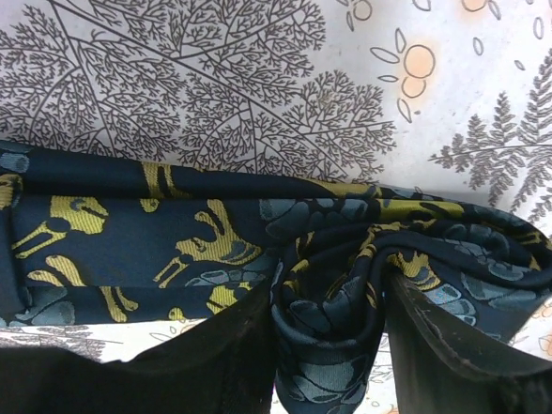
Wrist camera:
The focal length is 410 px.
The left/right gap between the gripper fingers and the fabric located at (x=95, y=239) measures 70 millimetres to the left.
